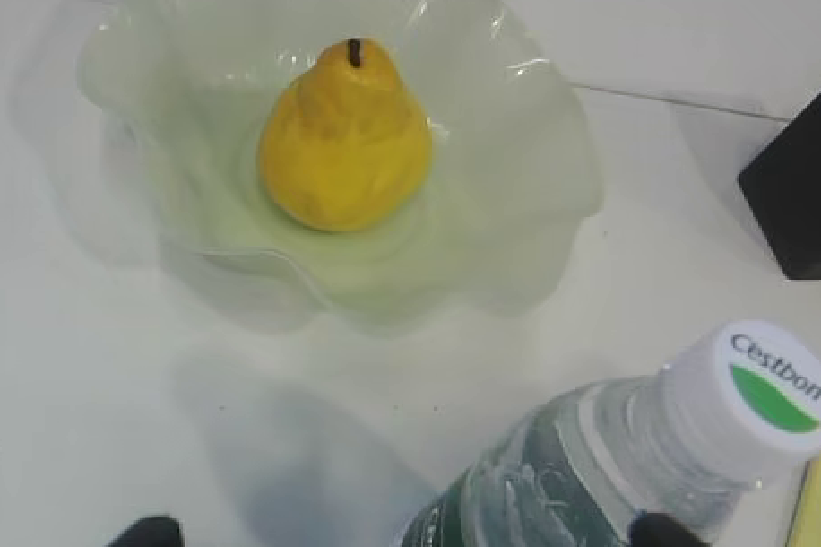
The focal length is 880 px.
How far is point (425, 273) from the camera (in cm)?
40.0
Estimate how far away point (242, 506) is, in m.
0.320
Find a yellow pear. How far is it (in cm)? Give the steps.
Location: (346, 142)
Opposite edges: (283, 207), (404, 87)
Apparent span = √((404 - 283)² + (207 - 87)²) = 170 px
True span ≈ 7.0 cm
Depth = focal length · true span / apparent span = 880 · 7.0 / 170 = 36.2 cm
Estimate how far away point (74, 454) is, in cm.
31.0
